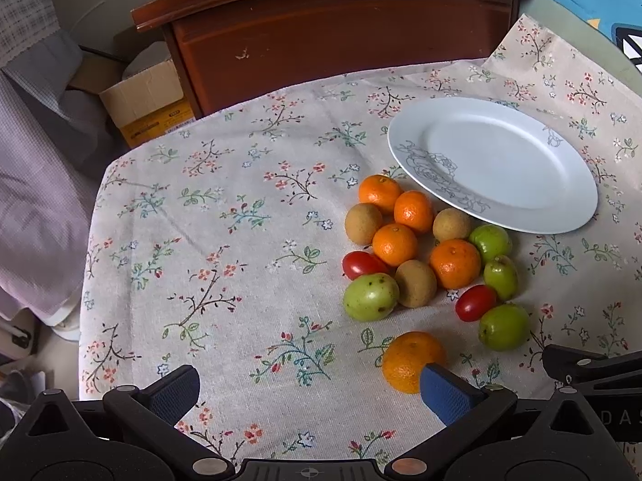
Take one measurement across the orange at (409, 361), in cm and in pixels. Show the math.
Physical span ≈ 3.4 cm
Opposite edges: (388, 383), (435, 337)
Span in the image = sqrt((435 - 388)^2 + (383 - 337)^2) = 66 px
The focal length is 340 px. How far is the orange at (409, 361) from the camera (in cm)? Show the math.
Distance = focal length * physical span / span in the image = 340 * 3.4 / 66 = 17.5 cm
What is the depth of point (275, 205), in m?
0.271
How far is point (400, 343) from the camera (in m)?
0.174
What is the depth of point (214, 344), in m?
0.212
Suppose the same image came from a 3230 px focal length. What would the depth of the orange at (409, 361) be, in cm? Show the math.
Distance = focal length * physical span / span in the image = 3230 * 3.4 / 66 = 166.4 cm
